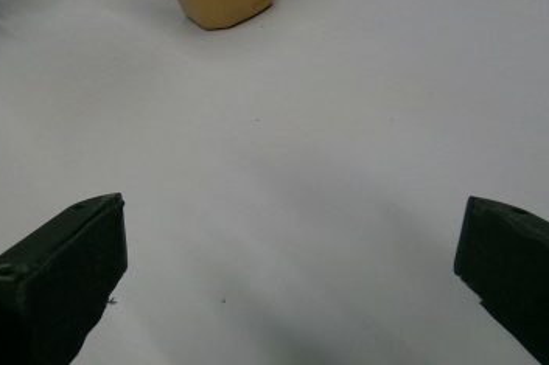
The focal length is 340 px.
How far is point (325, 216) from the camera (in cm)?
15.8
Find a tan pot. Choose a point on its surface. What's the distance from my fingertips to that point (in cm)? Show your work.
Where the fingertips would meet: at (282, 198), depth: about 11.2 cm
Tan pot: at (226, 8), depth: about 26.8 cm
Forward = object depth - fingertip depth = 26.8 - 11.2 = 15.6 cm
Right of the fingertips: about -3.3 cm
Down from the fingertips: about -14.2 cm
Distance = sqrt(forward^2 + right^2 + down^2) = sqrt(15.6^2 + (-3.3)^2 + (-14.2)^2) = 21.4 cm
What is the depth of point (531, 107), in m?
0.17
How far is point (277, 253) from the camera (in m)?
0.15
